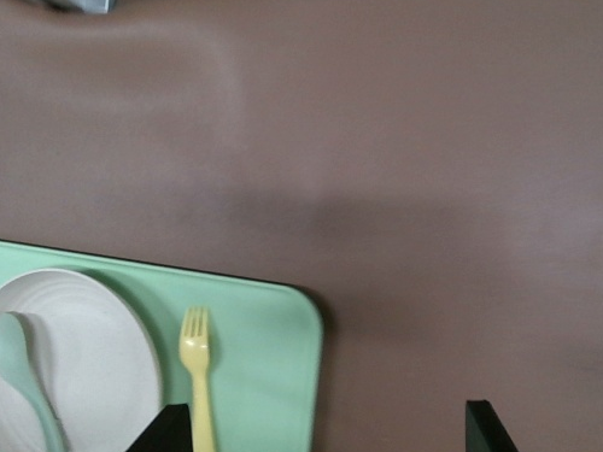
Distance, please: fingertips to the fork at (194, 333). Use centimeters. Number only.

24.9

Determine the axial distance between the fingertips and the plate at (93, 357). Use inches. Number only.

9.2

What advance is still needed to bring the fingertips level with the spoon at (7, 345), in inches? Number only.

9.0

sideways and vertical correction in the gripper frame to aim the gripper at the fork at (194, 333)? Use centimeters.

left by 12.2, down by 4.2

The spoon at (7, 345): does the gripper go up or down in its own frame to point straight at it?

down

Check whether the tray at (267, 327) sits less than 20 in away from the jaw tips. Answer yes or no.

yes

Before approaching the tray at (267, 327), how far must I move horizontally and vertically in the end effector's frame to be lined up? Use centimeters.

left by 6.0, down by 3.3

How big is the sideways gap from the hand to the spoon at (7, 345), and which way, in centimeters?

left by 28.7

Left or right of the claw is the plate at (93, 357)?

left

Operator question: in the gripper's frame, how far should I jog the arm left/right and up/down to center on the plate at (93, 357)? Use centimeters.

left by 21.9, down by 7.0

